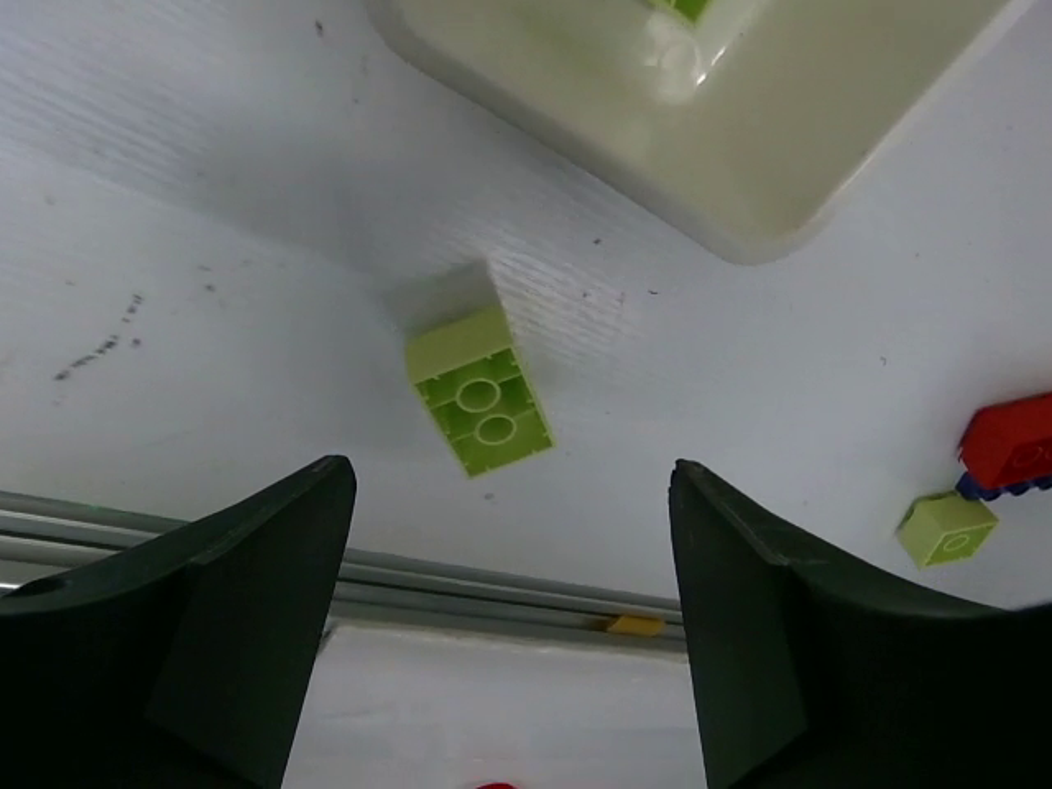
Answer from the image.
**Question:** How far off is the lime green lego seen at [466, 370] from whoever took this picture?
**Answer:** approximately 185 mm

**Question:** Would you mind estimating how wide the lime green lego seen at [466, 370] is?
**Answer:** approximately 30 mm

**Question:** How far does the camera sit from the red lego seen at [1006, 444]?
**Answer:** approximately 275 mm

